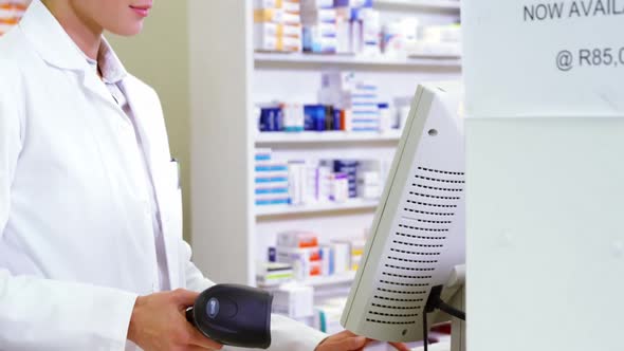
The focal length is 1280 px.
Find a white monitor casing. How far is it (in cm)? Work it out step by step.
Location: (415, 224)
Edge pixels: (385, 340), (451, 82)
Apparent span = sqrt((451 - 385)^2 + (340 - 82)^2) = 266 px
True span ≈ 32.7 cm
Distance from the camera = focal length * true span / apparent span = 1280 * 32.7 / 266 = 157.4 cm
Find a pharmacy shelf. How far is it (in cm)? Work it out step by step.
Location: (355, 60)
Edge pixels: (254, 58), (459, 62)
Apparent span = sqrt((459 - 254)^2 + (62 - 58)^2) = 205 px
True span ≈ 62.1 cm
Distance from the camera = focal length * true span / apparent span = 1280 * 62.1 / 205 = 387.7 cm
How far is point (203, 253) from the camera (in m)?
3.74
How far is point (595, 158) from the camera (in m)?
1.06
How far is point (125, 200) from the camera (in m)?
1.88
